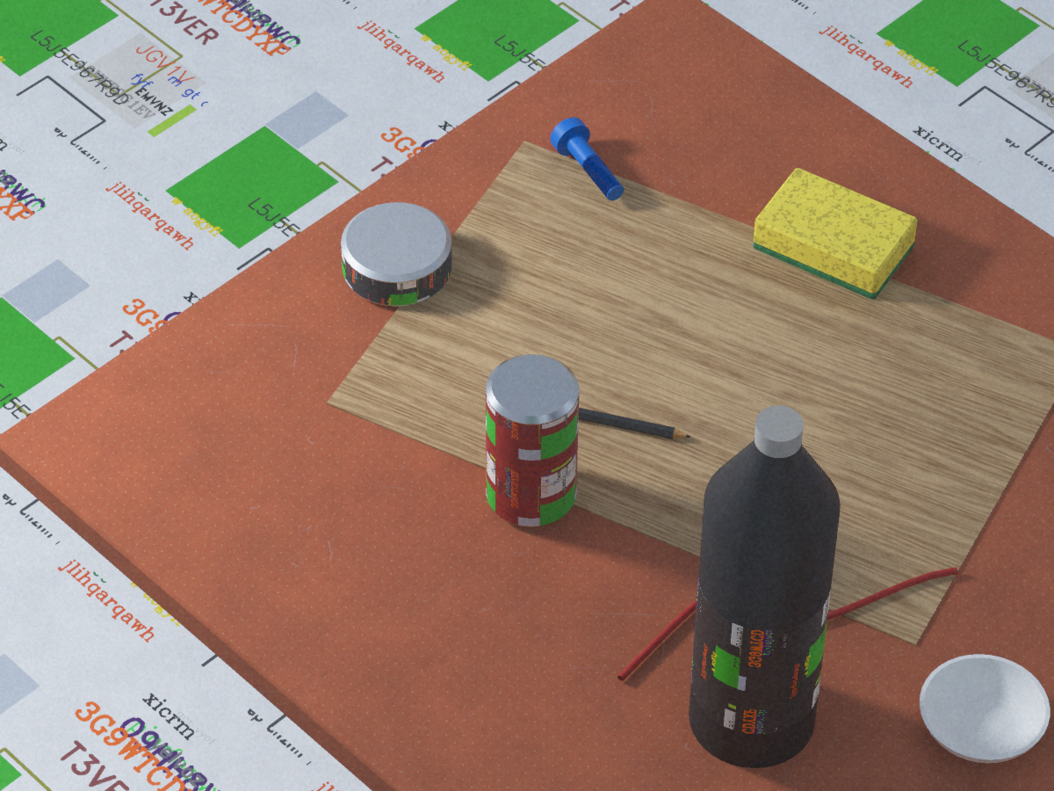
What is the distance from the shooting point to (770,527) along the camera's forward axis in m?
2.193

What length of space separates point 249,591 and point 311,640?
6.3 centimetres

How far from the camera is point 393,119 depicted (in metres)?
4.052

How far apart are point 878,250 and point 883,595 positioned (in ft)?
1.031

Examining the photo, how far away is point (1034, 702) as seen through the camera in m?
2.392

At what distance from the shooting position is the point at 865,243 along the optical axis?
2.657 metres

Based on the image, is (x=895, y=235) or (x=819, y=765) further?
(x=895, y=235)

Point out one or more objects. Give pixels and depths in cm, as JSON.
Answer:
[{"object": "can", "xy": [531, 439], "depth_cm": 243.3}, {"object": "pencil", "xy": [631, 424], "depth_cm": 256.6}]

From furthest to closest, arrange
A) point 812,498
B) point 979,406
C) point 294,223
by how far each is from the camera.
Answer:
1. point 294,223
2. point 979,406
3. point 812,498

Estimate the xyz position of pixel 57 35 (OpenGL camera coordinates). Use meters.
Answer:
(-0.563, 0.431, -4.144)

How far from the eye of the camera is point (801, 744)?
7.801ft

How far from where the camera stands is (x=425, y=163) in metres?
2.759

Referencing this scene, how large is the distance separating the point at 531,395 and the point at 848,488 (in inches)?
10.41

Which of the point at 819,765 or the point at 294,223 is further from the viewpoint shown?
the point at 294,223

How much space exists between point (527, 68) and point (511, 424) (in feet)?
5.690

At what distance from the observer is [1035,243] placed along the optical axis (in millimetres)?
2706

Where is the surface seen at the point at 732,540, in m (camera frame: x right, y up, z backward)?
(0.131, -0.093, -2.204)

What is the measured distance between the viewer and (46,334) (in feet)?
12.548
